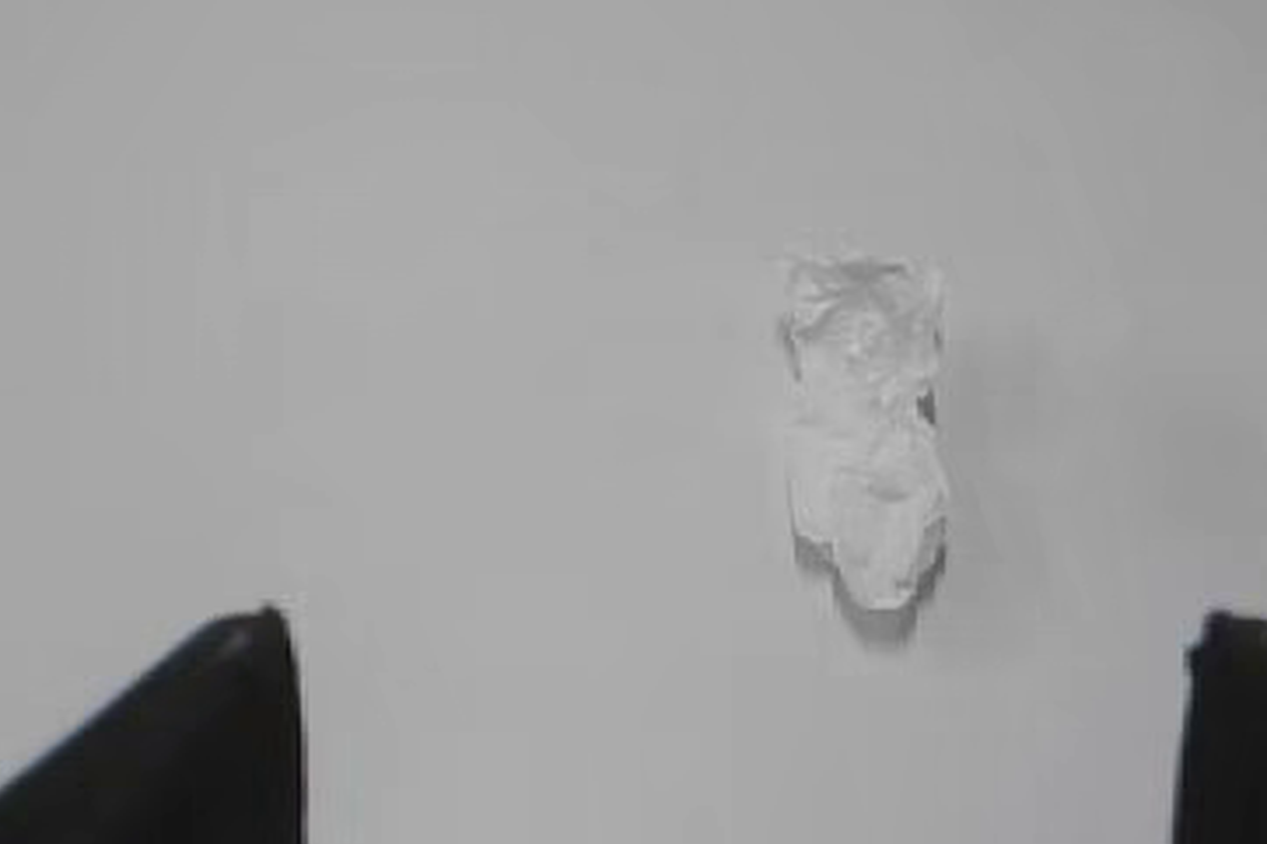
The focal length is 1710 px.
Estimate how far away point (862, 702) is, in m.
0.395
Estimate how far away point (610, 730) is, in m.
0.387
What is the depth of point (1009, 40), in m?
0.560
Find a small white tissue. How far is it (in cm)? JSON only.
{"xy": [866, 488], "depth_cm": 41.5}
